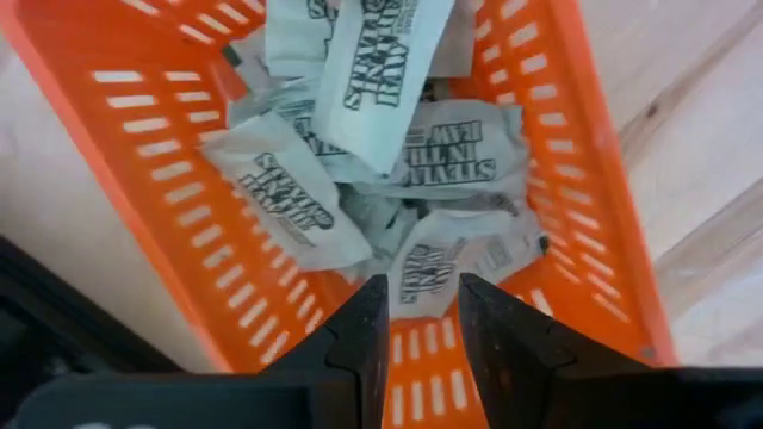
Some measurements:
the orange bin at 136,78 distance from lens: 10.8 centimetres
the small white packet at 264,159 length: 5.9 centimetres
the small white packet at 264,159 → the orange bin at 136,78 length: 4.1 centimetres
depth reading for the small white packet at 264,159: 12.3 centimetres
